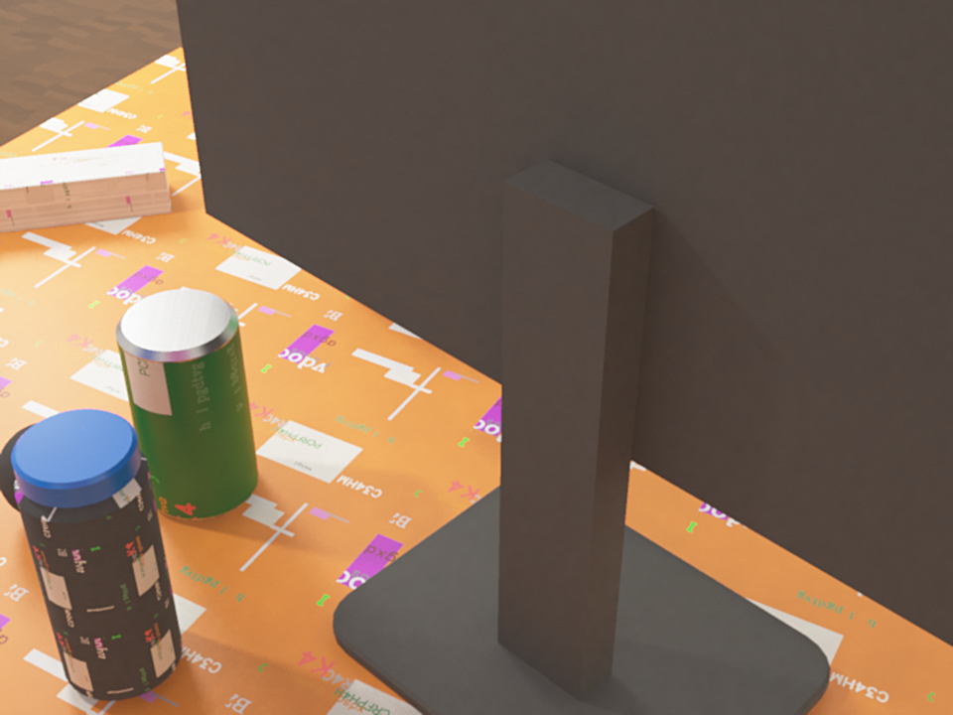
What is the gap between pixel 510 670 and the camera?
2.223 ft

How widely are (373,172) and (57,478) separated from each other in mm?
200

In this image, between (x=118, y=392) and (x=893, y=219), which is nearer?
(x=893, y=219)

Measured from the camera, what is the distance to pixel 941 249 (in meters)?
0.436

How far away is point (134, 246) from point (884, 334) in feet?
2.243

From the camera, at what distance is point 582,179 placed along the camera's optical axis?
53.2 cm

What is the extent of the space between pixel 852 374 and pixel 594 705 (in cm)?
25.3

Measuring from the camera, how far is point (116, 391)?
0.875m

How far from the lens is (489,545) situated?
0.748m

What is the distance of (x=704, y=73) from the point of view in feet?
1.548

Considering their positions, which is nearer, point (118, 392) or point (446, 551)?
point (446, 551)

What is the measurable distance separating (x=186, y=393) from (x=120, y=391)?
0.571ft

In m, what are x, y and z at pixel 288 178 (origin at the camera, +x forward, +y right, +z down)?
(0.688, -0.096, -0.092)

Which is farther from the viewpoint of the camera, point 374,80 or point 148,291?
point 148,291

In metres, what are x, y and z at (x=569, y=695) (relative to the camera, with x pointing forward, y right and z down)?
(0.665, 0.046, 0.167)

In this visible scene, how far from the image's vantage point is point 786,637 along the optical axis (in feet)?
2.281

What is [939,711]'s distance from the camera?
670 millimetres

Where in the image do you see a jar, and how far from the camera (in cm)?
[98,552], 60.8 cm
